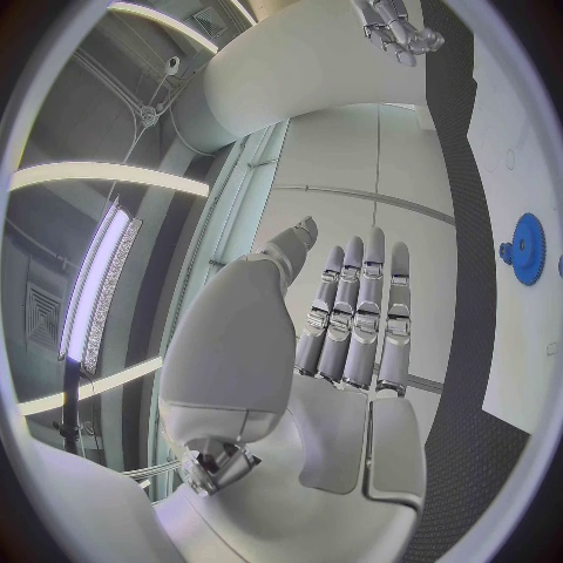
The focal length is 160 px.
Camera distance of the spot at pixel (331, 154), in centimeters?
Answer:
119.7 centimeters
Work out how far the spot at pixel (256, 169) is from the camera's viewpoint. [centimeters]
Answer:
185.1 centimeters
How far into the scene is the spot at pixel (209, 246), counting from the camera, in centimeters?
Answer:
164.3 centimeters
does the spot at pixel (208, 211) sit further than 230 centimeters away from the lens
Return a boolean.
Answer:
False
